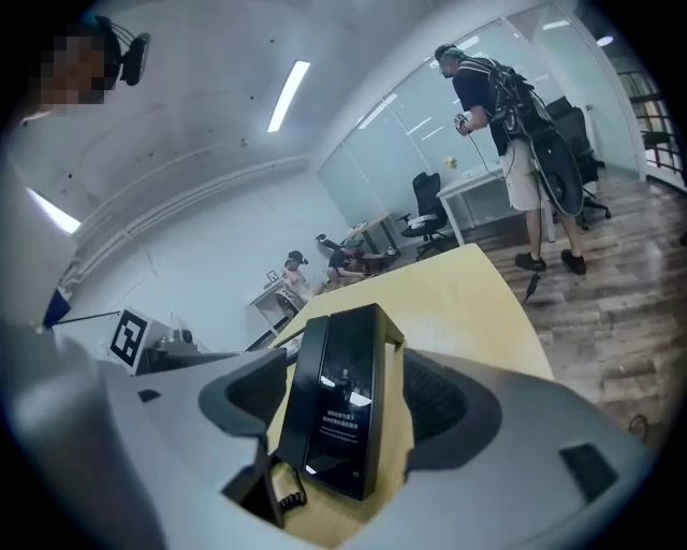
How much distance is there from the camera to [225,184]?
2.29 m

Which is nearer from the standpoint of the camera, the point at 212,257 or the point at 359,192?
the point at 212,257

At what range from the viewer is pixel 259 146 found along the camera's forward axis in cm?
246.2

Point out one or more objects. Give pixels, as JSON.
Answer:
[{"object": "telephone", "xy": [342, 414]}]

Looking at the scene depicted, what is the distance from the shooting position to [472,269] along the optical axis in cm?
28.3

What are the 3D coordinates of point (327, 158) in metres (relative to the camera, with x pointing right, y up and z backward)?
(-0.333, 2.449, -3.083)

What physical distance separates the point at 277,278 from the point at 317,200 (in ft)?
6.62

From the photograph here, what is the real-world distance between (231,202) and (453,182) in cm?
373.3

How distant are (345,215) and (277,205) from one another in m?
1.53

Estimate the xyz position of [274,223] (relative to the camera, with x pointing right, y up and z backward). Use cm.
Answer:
(-139.8, 96.8, -306.8)

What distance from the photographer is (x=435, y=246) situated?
1944mm

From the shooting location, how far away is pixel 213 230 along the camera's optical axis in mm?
2456

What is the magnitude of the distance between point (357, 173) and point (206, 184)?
272.5 cm

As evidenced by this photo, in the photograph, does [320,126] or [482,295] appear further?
[320,126]

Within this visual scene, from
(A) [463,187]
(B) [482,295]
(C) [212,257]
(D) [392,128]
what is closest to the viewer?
(B) [482,295]

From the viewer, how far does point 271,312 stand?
2744 mm

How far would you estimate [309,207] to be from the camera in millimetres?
3483

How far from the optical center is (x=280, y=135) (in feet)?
8.23
